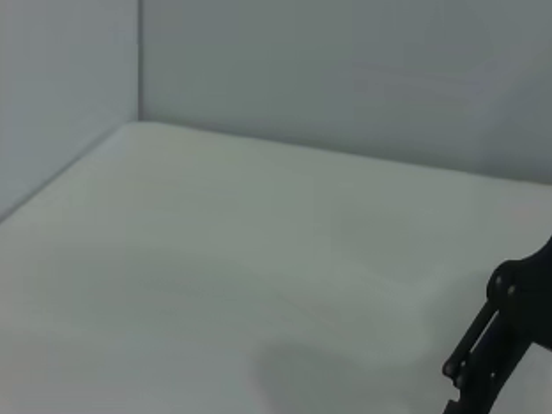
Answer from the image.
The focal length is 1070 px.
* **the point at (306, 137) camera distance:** 831 millimetres
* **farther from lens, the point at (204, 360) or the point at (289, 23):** the point at (289, 23)
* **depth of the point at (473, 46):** 772 millimetres
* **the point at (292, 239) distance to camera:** 682 millimetres
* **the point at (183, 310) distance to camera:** 591 millimetres
